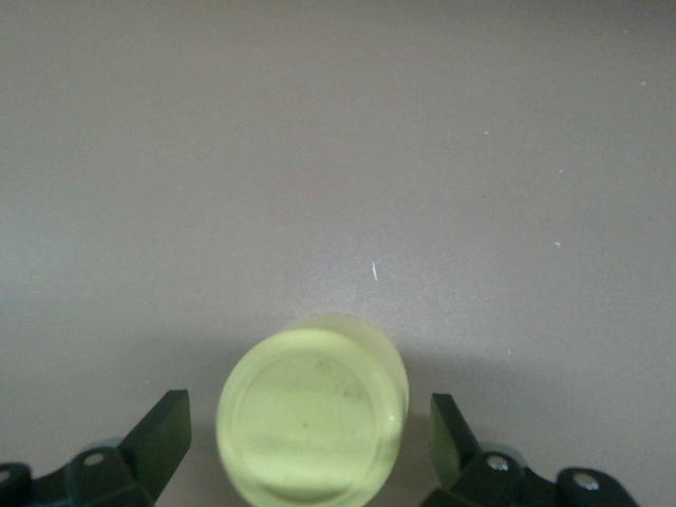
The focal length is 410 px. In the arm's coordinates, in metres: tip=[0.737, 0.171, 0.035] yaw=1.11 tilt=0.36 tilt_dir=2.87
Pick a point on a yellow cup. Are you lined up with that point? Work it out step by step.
Yellow cup: at (313, 406)
Going straight down, the gripper lands at: (313, 403)
Error right in the picture ≈ 0.006 m
Error up in the picture ≈ 0.005 m
Picture right, in the arm's axes = (cos(yaw), sin(yaw)) = (cos(1.11), sin(1.11)) = (0.445, 0.896)
Picture up, in the arm's axes = (-sin(yaw), cos(yaw)) = (-0.896, 0.445)
Move = error right · picture right + error up · picture up = 0.006 · (0.445, 0.896) + 0.005 · (-0.896, 0.445) = (-0.002, 0.008) m
Goal = tip + move = (0.737, 0.171) + (-0.002, 0.008) = (0.735, 0.179) m
Length of the move = √((-0.002)² + 0.008²) = 0.008 m
Lined up (within 0.02 m)? 0.008 < 0.02, so yes
